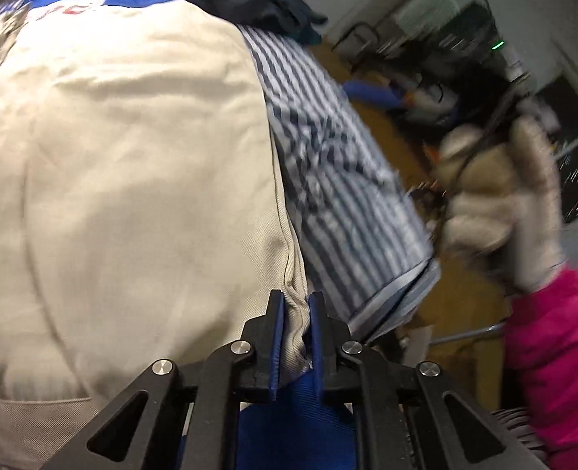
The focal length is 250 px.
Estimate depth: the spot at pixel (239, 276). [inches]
around 5.8 in
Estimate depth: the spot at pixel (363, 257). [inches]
around 9.6 in
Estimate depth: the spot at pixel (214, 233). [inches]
around 6.1 in
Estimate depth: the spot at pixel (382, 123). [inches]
around 59.0 in
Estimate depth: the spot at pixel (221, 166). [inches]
around 7.0 in
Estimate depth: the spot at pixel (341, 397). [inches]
around 2.6 in
